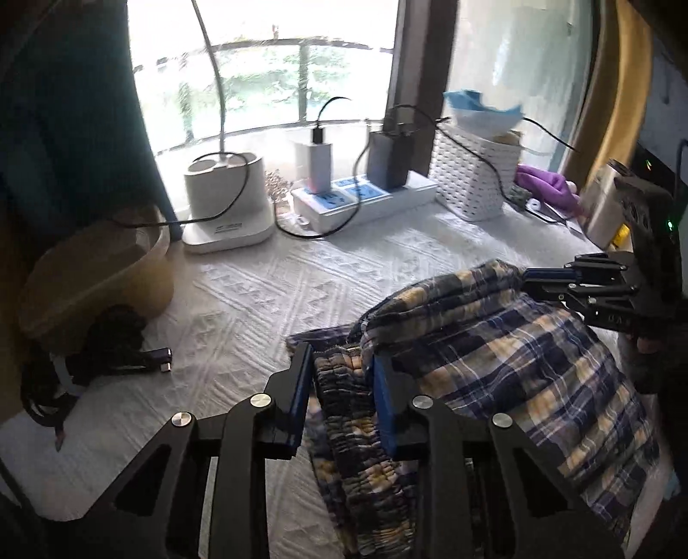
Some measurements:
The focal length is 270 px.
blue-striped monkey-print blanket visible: no
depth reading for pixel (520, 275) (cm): 19.1
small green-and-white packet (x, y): can't see any small green-and-white packet
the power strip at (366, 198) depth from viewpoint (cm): 27.5
